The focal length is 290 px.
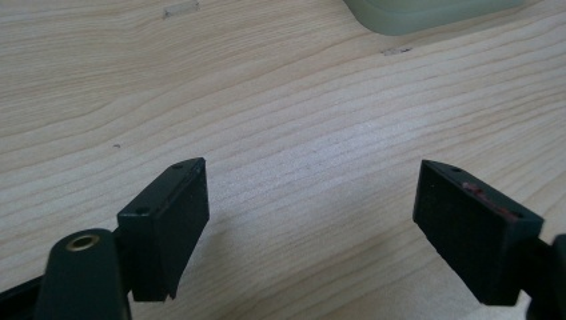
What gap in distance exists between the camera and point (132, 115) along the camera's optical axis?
13.3cm

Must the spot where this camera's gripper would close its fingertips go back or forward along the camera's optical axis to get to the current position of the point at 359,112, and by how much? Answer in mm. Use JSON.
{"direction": "forward", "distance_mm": 27}

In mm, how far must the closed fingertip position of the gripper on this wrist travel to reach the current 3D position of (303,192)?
9

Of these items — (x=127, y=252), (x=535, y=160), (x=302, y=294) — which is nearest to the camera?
(x=127, y=252)

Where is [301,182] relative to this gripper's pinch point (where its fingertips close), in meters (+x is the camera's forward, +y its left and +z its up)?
(0.009, 0.002, -0.002)

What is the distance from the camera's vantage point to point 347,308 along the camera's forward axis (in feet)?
0.332

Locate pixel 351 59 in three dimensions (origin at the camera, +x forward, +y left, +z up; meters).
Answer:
(0.156, -0.037, 0.055)

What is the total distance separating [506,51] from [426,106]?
0.070 m

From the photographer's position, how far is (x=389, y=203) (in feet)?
0.393

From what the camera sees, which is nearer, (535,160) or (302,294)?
(302,294)

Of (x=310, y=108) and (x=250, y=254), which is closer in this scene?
(x=250, y=254)

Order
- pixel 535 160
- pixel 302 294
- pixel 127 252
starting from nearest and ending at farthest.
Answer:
pixel 127 252
pixel 302 294
pixel 535 160

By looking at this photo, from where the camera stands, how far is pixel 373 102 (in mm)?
144

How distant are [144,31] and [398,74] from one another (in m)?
0.140

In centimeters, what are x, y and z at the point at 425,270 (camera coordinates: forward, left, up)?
(10.8, -5.3, -4.1)

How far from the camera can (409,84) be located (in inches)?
5.90

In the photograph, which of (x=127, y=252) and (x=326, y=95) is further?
(x=326, y=95)

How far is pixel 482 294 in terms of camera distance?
6.9 centimetres

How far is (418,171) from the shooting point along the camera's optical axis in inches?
5.01

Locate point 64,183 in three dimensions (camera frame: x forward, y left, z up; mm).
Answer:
(117, 89, -9)

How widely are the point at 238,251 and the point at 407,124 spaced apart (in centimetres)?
9.7

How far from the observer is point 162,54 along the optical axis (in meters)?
0.151

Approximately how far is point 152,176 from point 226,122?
0.130 ft

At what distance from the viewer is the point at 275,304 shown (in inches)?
3.97

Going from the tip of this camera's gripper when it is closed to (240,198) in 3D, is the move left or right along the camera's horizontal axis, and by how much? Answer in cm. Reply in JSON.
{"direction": "left", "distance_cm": 2.7}

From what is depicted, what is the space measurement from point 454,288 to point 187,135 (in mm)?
123

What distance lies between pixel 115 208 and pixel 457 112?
0.529ft
